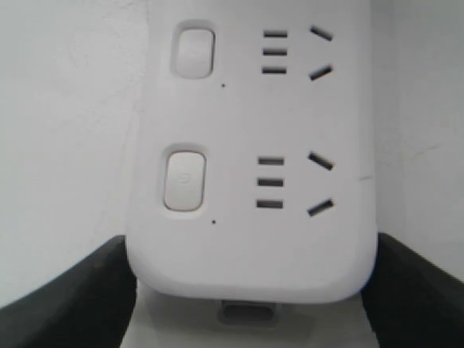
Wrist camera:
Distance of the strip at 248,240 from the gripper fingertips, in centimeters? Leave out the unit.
3.0

